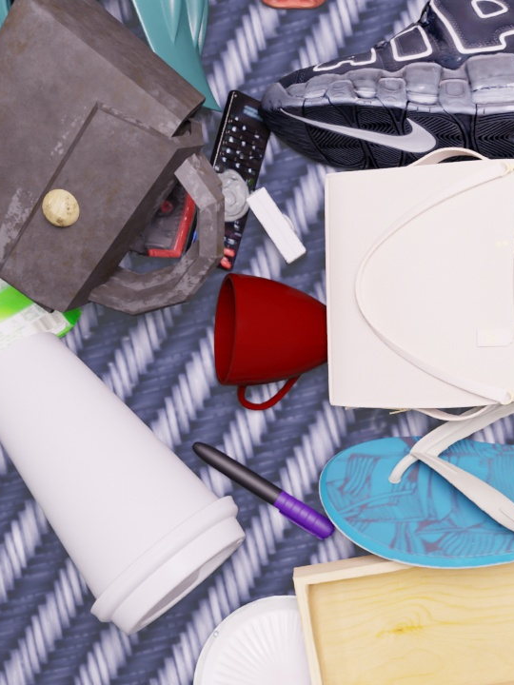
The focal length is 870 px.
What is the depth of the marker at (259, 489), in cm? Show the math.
Opposite edges: (194, 443), (332, 534)
True span across the view ≈ 13.4 cm
Apparent span = √((332 - 194)² + (534 - 443)²) = 165 px
Distance from the camera = focal length × true span / apparent span = 870 × 13.4 / 165 = 70.7 cm
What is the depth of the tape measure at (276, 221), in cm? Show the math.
Opposite edges: (253, 191), (299, 258)
True span across the view ≈ 6.4 cm
Apparent span = √((299 - 253)² + (258 - 191)²) = 81 px
Distance from the camera = focal length × true span / apparent span = 870 × 6.4 / 81 = 68.7 cm
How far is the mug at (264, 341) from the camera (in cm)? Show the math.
Opposite edges: (259, 277), (259, 410)
True span across the view ≈ 10.5 cm
Apparent span = 410 - 277 = 133 px
Distance from the camera = focal length × true span / apparent span = 870 × 10.5 / 133 = 68.7 cm
